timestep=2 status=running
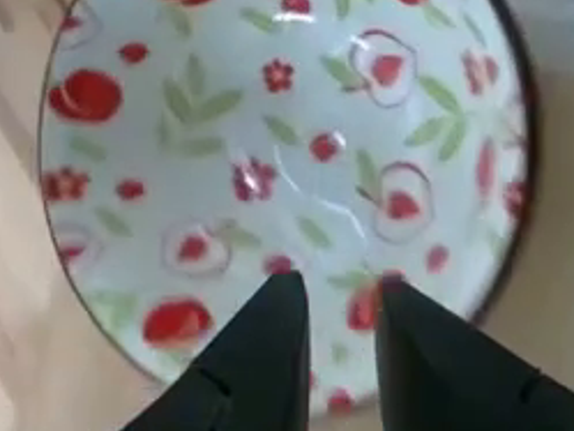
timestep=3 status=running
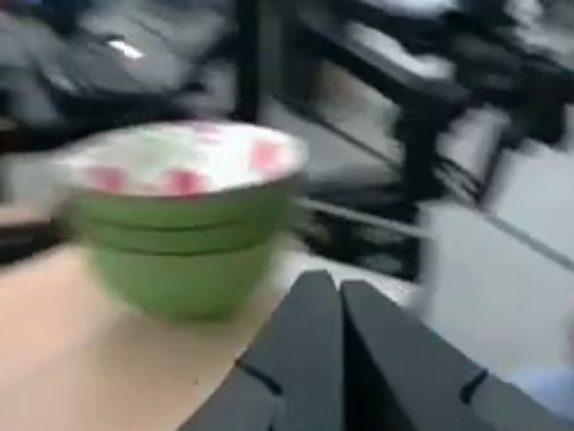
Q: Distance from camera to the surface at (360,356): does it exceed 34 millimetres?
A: yes
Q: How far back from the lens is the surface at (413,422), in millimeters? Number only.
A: 68
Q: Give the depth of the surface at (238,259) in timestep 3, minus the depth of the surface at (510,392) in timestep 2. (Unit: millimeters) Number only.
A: 353
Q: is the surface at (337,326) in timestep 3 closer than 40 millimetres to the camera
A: no
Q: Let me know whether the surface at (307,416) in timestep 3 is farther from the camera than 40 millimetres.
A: yes
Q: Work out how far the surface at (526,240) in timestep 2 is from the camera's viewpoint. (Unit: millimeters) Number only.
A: 204
